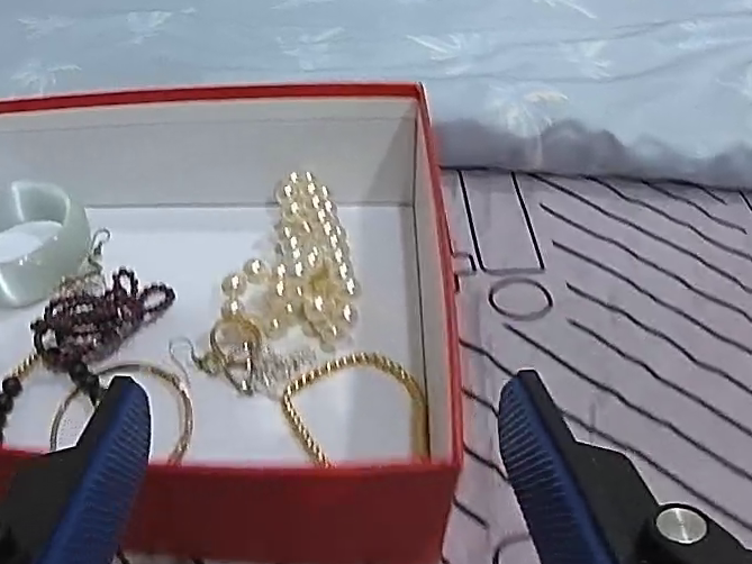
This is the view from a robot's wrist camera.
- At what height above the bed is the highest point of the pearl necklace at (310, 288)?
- about 2.8 cm
